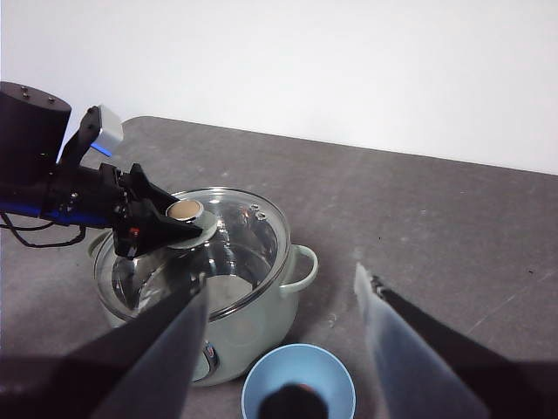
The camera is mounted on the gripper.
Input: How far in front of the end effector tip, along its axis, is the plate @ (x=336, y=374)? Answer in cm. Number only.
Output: 22.9
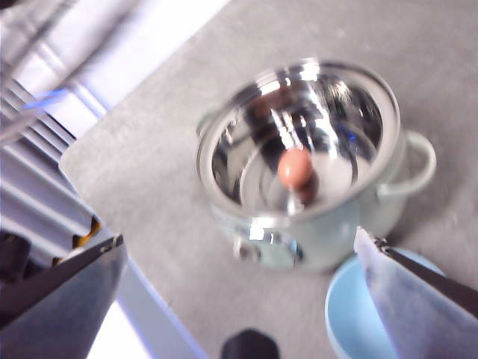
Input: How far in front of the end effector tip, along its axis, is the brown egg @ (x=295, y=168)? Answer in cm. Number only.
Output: 26.9
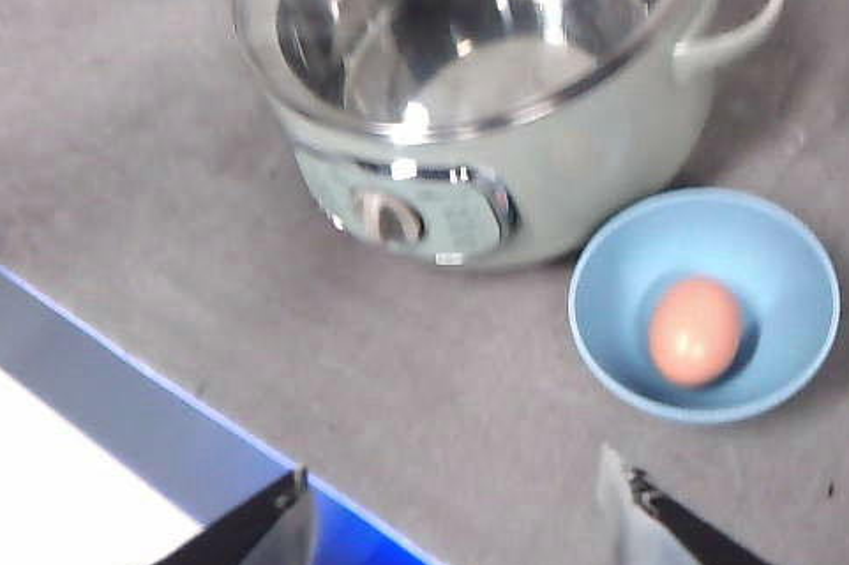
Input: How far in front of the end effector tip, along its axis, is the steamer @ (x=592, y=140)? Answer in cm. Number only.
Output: 25.4
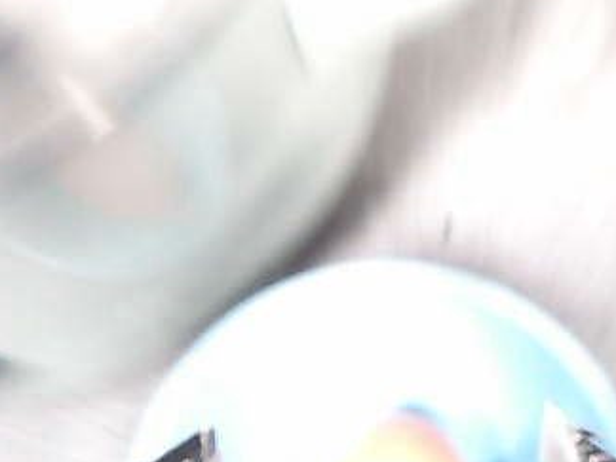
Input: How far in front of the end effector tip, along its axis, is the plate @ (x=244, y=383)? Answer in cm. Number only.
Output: 8.1
